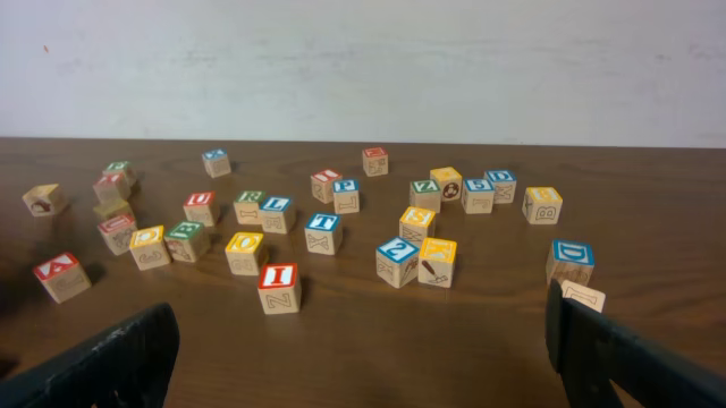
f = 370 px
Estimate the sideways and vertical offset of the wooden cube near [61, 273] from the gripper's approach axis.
Shift 26.9 centimetres left and 12.3 centimetres down.
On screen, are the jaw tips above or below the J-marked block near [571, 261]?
In the image, the jaw tips are below the J-marked block near [571, 261].
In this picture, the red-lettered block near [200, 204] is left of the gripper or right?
For the red-lettered block near [200, 204], it's left.
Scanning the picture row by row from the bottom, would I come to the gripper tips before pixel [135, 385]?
No.
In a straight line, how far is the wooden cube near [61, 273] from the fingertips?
About 35.6 centimetres straight-line.
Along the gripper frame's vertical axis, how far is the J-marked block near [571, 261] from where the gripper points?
Shift 10.2 centimetres down.
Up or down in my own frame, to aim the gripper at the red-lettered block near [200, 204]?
You'd move down.
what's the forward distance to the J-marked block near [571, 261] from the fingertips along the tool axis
Roughly 19.0 centimetres.
